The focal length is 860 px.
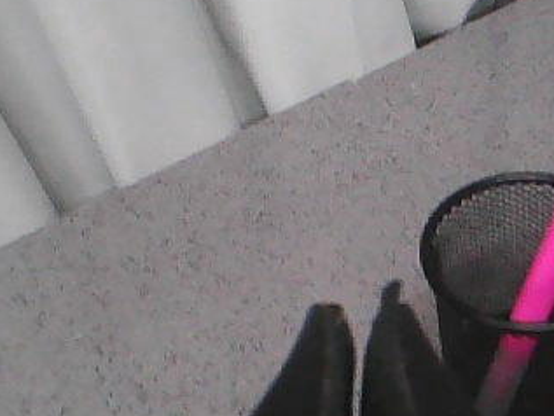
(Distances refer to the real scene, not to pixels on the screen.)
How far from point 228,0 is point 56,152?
0.470 ft

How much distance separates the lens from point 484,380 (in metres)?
0.361

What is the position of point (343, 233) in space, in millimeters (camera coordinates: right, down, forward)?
(39, 15, 505)

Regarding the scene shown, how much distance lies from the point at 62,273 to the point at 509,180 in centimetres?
27.4

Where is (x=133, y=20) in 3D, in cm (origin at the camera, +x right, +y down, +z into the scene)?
(-8.3, -10.9, 50.1)

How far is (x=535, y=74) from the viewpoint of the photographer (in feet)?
1.901

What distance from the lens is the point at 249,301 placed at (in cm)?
48.0

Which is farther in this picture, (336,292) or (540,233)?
(336,292)

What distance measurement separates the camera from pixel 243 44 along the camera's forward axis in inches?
22.41

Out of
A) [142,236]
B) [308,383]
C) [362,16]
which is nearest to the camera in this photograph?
[308,383]

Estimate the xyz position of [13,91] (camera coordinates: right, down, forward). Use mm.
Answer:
(-153, -69, 518)

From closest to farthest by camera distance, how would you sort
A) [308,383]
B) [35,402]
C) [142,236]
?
[308,383], [35,402], [142,236]

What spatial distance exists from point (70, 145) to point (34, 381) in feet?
0.502

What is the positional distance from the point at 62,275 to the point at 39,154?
8.0 centimetres

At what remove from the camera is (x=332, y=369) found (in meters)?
0.094

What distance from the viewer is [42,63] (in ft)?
1.670

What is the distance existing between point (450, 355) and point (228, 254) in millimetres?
175

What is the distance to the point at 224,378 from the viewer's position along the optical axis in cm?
44.7

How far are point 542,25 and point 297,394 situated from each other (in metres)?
0.588

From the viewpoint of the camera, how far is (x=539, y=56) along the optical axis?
0.594 m

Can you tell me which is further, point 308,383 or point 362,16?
point 362,16

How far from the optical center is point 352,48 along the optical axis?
0.592 metres

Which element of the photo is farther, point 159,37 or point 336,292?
point 159,37
